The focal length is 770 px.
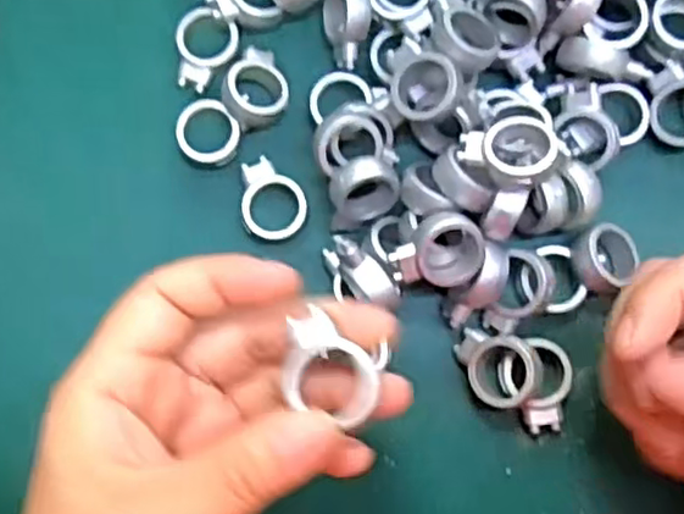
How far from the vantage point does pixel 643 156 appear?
1.045 ft

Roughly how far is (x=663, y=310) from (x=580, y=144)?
4.03 inches

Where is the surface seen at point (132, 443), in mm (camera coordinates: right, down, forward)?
(-58, 51, 206)

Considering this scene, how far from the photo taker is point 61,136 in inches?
12.29

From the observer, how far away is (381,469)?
29.8 centimetres

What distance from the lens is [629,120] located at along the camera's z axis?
316 mm

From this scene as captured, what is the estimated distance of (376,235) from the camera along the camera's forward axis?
29.3 centimetres

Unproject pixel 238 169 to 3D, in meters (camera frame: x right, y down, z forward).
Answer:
(-0.043, -0.036, 0.307)

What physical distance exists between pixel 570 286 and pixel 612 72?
84 millimetres

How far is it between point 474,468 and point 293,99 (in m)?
0.162

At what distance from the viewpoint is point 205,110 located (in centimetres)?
30.6

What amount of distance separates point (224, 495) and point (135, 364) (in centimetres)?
4.5

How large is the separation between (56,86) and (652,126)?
0.244 meters

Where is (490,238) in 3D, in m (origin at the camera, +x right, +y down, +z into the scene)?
(0.055, -0.007, 0.292)

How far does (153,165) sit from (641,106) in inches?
7.75

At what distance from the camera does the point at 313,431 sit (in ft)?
0.680

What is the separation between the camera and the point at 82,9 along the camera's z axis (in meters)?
0.320

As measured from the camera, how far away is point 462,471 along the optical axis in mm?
300
